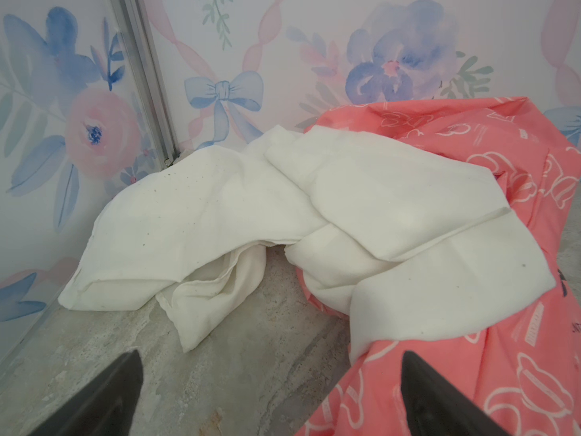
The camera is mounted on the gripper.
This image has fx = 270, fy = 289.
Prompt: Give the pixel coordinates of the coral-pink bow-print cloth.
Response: (512, 360)

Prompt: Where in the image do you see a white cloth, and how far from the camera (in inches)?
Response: (306, 208), 9 in

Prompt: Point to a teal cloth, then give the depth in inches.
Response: Not in view

